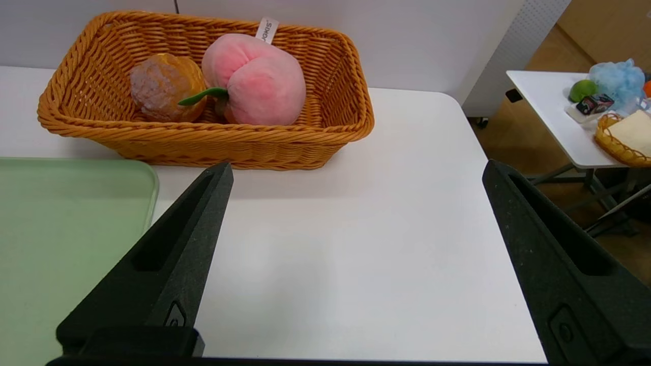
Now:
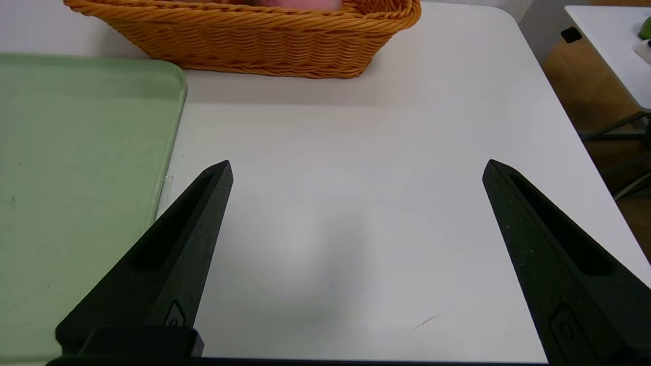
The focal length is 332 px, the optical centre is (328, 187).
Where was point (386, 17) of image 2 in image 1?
[344, 130]
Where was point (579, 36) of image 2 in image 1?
[519, 97]
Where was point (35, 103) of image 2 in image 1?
[3, 209]
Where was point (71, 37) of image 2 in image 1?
[44, 134]
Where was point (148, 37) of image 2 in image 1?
[123, 145]
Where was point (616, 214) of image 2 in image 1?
hidden
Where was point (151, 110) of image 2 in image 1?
[124, 211]
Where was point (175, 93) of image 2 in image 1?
[148, 190]
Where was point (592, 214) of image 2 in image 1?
hidden
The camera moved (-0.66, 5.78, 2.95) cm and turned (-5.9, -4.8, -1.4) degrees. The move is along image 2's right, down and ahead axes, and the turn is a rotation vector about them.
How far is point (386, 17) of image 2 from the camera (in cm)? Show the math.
In image 1: (344, 130)
Lens distortion: small
Corrected for the turn = (344, 130) rotated by (5.9, 4.8, 1.4) degrees = (375, 94)
Shift in y = 94 − 17 = 77 px
Pixels from centre = 94 − 187 = -93 px
Depth = (focal length × move down − pixels from centre × move ahead) / shift = (332 × 5.78 − (-93) × 2.95) / 77 = (1918.96 − (-274.35)) / 77 = 2193.31 / 77 = 28.5 cm
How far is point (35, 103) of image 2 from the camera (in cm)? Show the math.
In image 1: (3, 209)
Lens distortion: small
Corrected for the turn = (3, 209) rotated by (5.9, 4.8, 1.4) degrees = (54, 167)
Shift in y = 167 − 103 = 64 px
Pixels from centre = 167 − 187 = -20 px
Depth = (focal length × move down − pixels from centre × move ahead) / shift = (332 × 5.78 − (-20) × 2.95) / 64 = (1918.96 − (-59)) / 64 = 1977.96 / 64 = 30.9 cm
